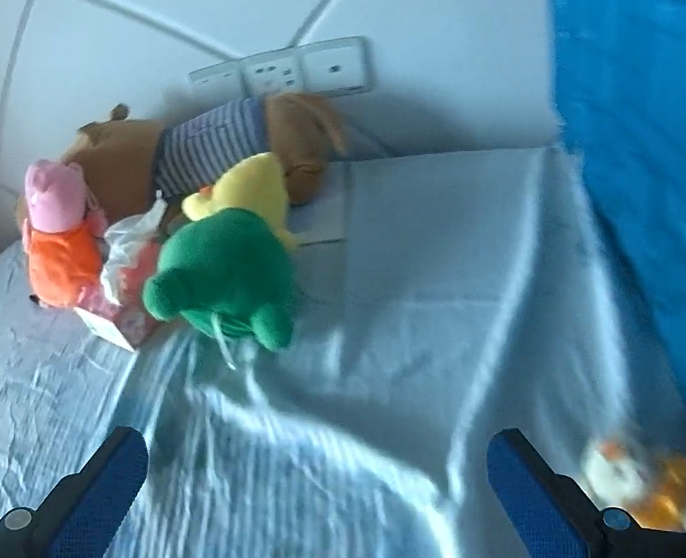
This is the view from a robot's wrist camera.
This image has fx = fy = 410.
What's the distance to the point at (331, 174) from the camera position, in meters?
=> about 0.571 meters
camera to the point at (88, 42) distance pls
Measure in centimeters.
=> about 46.3 centimeters
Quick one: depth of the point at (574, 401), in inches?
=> about 11.0 inches
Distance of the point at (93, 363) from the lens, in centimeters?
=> about 38.1 centimeters
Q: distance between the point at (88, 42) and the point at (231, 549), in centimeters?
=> about 67.2 centimeters
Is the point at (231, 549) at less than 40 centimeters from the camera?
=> yes
